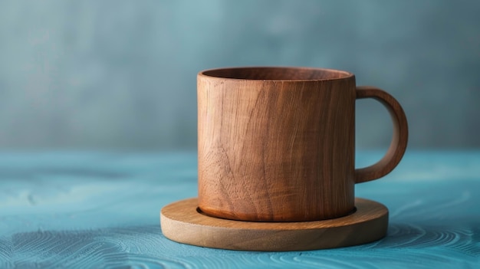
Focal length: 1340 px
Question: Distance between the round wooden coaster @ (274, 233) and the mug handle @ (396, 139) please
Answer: 10.1 centimeters

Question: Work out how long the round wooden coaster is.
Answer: 11.7 centimeters

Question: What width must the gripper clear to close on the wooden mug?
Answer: 11.0 centimeters

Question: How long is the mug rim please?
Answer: 8.7 centimeters

